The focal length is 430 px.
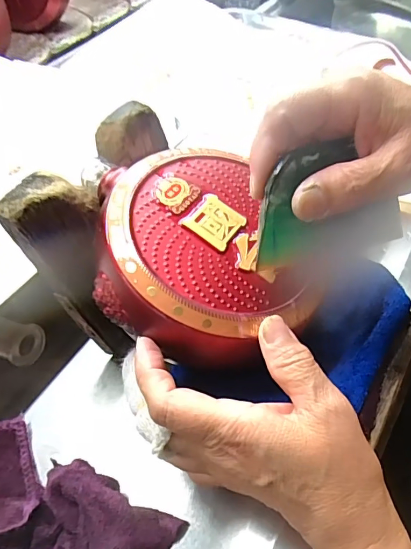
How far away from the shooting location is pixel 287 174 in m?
0.221

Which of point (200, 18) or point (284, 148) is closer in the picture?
point (284, 148)

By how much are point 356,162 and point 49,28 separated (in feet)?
2.000

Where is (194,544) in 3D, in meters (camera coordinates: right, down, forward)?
(-0.007, 0.166, 0.249)

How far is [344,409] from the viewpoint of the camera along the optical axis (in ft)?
0.622

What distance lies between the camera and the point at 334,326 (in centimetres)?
28.6

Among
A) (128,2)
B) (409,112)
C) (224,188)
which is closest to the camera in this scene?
(409,112)

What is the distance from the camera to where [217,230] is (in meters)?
0.255

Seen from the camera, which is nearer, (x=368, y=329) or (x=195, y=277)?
(x=195, y=277)

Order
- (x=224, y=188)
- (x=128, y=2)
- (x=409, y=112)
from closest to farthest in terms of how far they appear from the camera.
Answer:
(x=409, y=112) < (x=224, y=188) < (x=128, y=2)

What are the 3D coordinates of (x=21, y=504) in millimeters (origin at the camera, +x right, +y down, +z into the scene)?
(-105, 137, 261)

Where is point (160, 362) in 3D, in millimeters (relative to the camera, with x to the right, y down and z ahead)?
(-21, 47, 223)

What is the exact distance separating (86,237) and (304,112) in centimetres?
15.1

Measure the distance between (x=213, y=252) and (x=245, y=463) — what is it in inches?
4.45

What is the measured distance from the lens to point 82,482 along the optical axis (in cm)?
24.7

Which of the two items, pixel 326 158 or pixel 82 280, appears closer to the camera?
pixel 326 158

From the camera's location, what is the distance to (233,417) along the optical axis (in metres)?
0.197

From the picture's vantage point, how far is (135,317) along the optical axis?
0.239 meters

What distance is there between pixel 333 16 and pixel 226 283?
81.8 centimetres

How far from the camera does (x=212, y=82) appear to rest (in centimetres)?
76.6

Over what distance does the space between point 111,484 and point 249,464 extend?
110mm

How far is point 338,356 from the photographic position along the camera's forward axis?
270 mm
